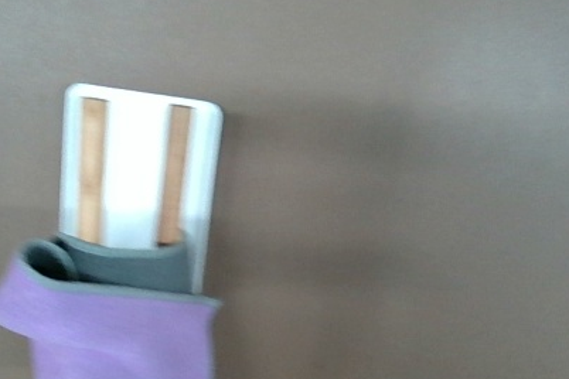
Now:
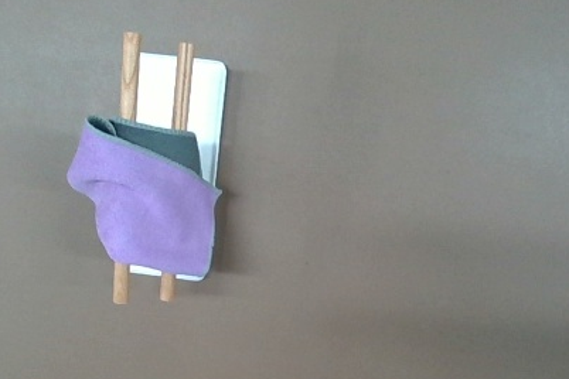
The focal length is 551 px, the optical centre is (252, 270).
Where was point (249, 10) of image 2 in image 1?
[255, 26]
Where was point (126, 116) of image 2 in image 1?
[87, 237]
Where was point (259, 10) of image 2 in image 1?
[270, 27]
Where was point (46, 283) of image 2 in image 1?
out of view
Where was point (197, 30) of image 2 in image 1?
[175, 52]
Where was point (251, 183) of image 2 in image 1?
[249, 269]
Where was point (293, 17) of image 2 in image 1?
[319, 41]
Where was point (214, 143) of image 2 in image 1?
[199, 218]
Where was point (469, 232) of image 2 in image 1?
[519, 325]
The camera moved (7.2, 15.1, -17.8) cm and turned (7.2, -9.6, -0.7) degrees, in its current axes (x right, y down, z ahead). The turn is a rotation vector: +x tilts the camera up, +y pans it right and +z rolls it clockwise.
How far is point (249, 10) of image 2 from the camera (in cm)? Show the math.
Same point in image 1: (255, 26)
Lens distortion: small
With the camera's turn undone = (255, 26) rotated by (-7.2, 9.6, 0.7) degrees = (349, 103)
Shift in x = 349 - 249 = 100 px
Pixels from centre = 349 - 252 = 97 px
Depth = (focal length * move right - pixels from centre * move ahead) / shift = (551 * 7.2 - 97 * (-17.8)) / 100 = (3967.2 - (-1726.6)) / 100 = 5693.8 / 100 = 56.9 cm
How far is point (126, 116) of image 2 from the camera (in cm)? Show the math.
Same point in image 1: (87, 237)
Lens distortion: small
With the camera's turn undone = (87, 237) rotated by (-7.2, 9.6, 0.7) degrees = (184, 305)
Shift in y = 305 - 116 = 189 px
Pixels from centre = 305 - 270 = 35 px
Depth = (focal length * move down - pixels from centre * move ahead) / shift = (551 * 15.1 - 35 * (-17.8)) / 189 = (8320.1 - (-623)) / 189 = 8943.1 / 189 = 47.3 cm
